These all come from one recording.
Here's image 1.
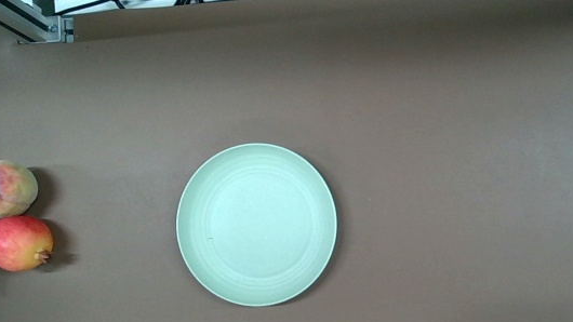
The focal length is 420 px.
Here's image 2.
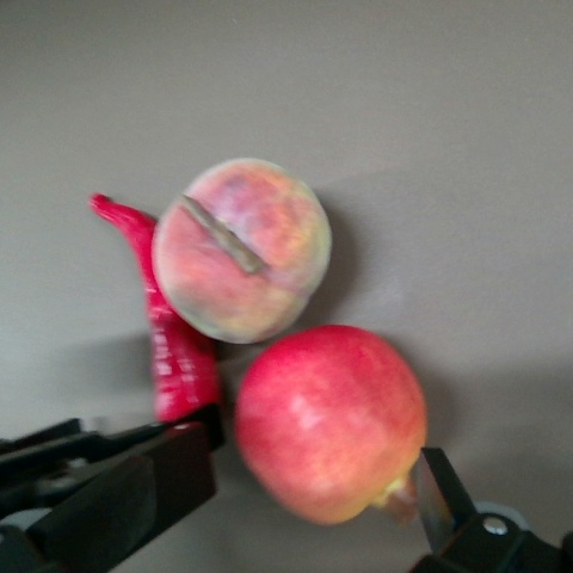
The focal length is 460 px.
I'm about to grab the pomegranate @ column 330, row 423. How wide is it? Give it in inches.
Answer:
About 2.9 inches.
